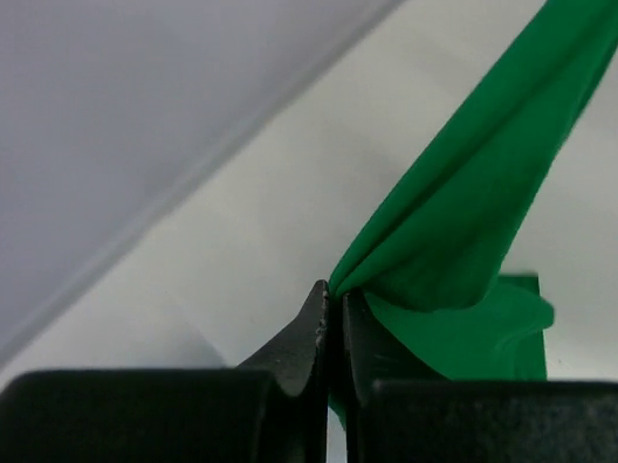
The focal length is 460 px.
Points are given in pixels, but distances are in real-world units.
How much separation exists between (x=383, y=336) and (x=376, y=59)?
2.132 ft

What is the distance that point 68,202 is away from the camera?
57.7 cm

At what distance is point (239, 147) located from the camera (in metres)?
0.68

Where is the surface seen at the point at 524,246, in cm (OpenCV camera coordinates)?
(25.9, 1.8, 53.4)

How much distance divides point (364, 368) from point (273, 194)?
0.57 meters

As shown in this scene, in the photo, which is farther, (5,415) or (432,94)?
(432,94)

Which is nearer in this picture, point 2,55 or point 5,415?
point 5,415

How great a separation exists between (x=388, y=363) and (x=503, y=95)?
8.2 centimetres

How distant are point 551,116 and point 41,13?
46.2 cm

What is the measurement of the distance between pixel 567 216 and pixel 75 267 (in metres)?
0.65

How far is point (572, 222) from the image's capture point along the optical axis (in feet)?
1.74

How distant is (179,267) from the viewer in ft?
2.08

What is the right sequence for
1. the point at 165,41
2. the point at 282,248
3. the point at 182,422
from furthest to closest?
1. the point at 282,248
2. the point at 165,41
3. the point at 182,422

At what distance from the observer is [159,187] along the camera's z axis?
0.66 metres

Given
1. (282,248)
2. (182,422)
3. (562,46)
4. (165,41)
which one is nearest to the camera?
(182,422)

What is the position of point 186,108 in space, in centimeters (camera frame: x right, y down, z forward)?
(-15.7, -15.9, 60.3)

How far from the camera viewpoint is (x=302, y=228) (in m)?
0.61

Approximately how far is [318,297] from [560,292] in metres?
0.47

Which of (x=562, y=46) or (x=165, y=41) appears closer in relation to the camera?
(x=562, y=46)

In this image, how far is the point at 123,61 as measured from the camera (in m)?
0.51

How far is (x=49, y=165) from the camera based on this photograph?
1.730 feet

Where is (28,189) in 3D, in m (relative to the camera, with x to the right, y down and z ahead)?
(-0.312, -0.046, 0.529)

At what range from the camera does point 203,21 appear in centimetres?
53.7
